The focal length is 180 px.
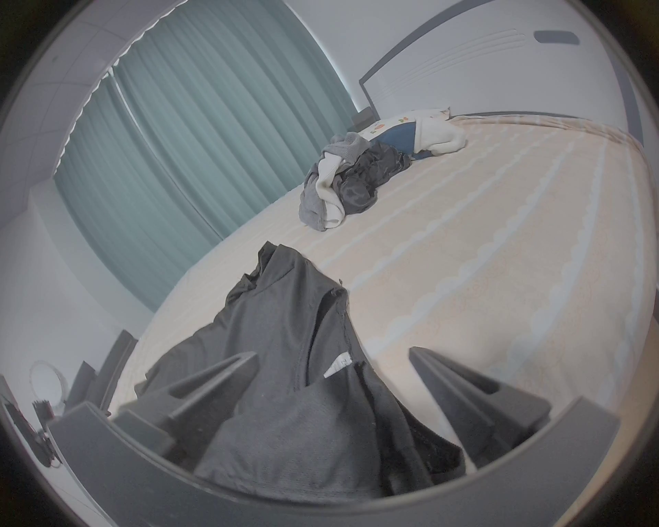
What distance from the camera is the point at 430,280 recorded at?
15.2 centimetres

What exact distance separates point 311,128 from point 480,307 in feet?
5.71

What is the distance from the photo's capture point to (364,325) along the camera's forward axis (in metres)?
0.16

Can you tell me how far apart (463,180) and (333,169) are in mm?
235

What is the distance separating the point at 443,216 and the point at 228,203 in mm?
1716

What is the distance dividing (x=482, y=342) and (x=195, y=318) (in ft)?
1.84

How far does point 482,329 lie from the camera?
0.10 meters

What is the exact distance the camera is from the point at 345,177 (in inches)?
13.23

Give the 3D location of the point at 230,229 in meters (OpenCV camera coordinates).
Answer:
(-0.953, -0.332, 1.570)

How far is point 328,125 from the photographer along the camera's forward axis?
1347 millimetres

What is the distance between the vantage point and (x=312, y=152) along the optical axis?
4.653 feet

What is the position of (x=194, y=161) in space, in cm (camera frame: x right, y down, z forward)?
(-118.9, -90.2, 119.8)

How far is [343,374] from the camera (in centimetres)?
11.4

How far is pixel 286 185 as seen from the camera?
1502 mm

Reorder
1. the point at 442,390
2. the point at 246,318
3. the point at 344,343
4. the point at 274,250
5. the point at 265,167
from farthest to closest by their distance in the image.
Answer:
the point at 265,167 → the point at 274,250 → the point at 246,318 → the point at 344,343 → the point at 442,390

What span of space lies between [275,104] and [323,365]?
177.5 centimetres

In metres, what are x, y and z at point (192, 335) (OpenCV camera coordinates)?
(-0.300, 0.157, 0.315)

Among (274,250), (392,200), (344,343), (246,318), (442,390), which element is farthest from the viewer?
(274,250)

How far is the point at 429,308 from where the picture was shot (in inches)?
5.28

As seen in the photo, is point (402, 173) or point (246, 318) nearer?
point (246, 318)

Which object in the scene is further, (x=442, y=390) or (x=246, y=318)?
(x=246, y=318)

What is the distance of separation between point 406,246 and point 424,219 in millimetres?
57
